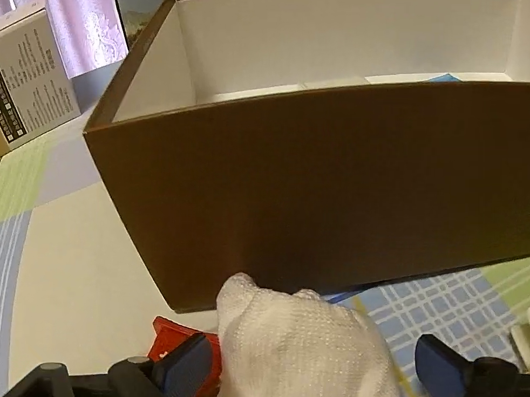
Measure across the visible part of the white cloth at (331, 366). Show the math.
Real size ≈ 6.8 cm
Edges: (223, 364), (394, 368)
Size in the image = √((394 - 223)² + (368 - 364)²) = 171 px
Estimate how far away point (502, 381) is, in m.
0.085
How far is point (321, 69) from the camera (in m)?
0.360
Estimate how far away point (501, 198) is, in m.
0.180
